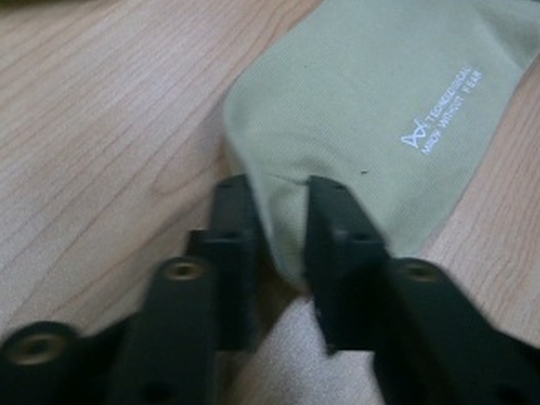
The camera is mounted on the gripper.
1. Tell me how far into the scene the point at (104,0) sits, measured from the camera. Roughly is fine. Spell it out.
thirteen centimetres
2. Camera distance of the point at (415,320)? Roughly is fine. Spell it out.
six centimetres
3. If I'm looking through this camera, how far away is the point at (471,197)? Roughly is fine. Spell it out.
thirteen centimetres
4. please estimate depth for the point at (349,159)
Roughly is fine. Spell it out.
eleven centimetres
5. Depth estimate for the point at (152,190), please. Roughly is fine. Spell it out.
eleven centimetres
